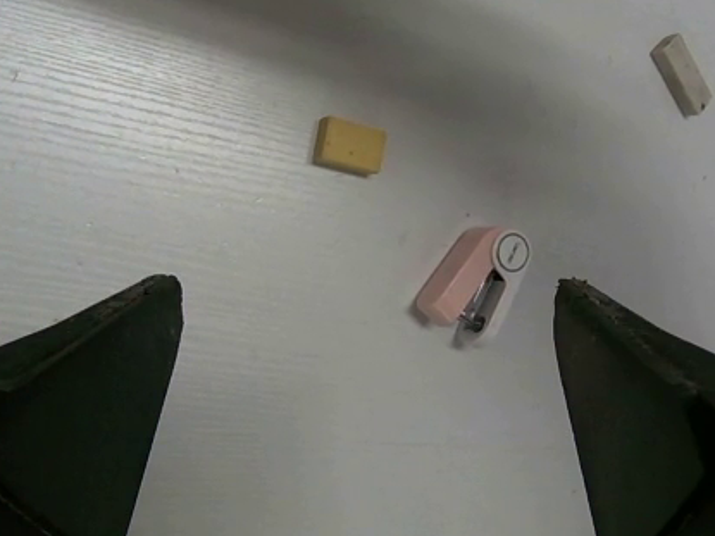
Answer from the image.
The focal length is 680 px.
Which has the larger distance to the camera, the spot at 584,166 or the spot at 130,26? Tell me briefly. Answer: Farther: the spot at 584,166
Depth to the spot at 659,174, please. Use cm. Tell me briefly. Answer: Roughly 44.3 cm from the viewpoint.
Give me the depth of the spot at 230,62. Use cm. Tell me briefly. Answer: Estimated at 31.6 cm.
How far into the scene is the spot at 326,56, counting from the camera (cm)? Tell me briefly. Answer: Looks like 33.6 cm.
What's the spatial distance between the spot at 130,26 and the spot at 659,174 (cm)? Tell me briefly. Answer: 34.1 cm or so.
